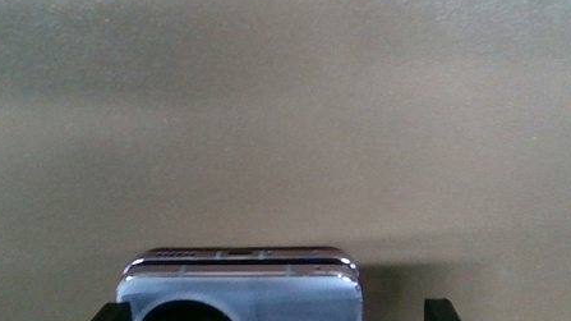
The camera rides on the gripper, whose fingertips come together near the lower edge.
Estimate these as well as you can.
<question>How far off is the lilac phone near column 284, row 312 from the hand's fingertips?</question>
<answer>21 mm.</answer>
